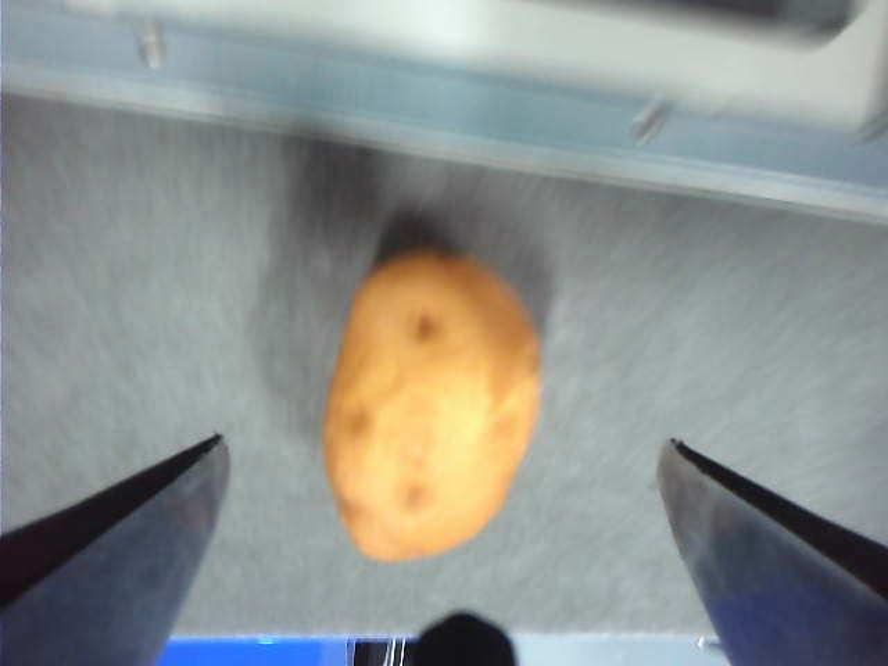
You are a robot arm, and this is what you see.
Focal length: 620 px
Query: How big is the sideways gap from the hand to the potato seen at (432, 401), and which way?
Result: 0.2 inches to the left
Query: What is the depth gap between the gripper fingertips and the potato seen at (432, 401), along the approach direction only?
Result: 1.2 inches
